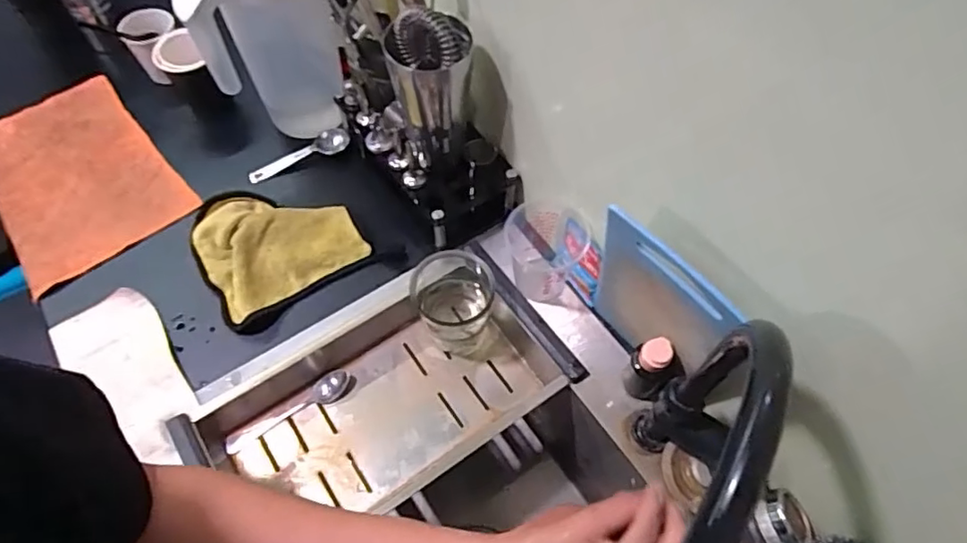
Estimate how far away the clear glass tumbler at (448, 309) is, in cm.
66.2
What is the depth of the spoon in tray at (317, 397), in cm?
64.0
